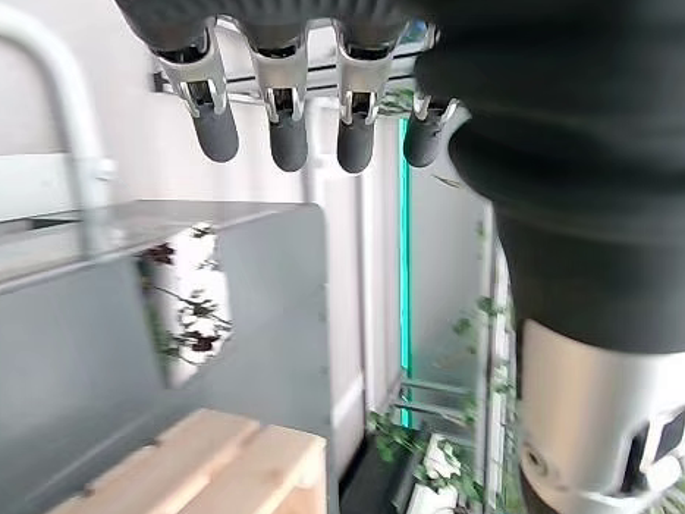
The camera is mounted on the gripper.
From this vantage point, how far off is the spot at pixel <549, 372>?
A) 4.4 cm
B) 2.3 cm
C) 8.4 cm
C
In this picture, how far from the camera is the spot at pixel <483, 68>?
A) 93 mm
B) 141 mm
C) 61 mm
C
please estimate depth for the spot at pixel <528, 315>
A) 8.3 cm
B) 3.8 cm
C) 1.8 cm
A
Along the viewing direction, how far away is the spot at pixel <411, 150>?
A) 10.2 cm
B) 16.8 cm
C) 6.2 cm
B
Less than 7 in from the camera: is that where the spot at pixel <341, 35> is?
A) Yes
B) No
A
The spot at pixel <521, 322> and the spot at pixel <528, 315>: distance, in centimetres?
0.8 cm
